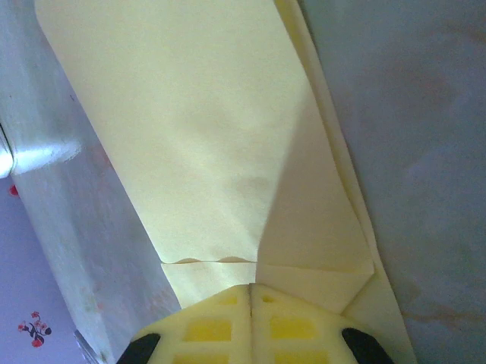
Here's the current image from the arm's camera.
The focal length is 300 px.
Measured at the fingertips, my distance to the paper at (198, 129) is 55 millimetres.
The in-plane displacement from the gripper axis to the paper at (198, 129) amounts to 15 millimetres left and 50 millimetres up.
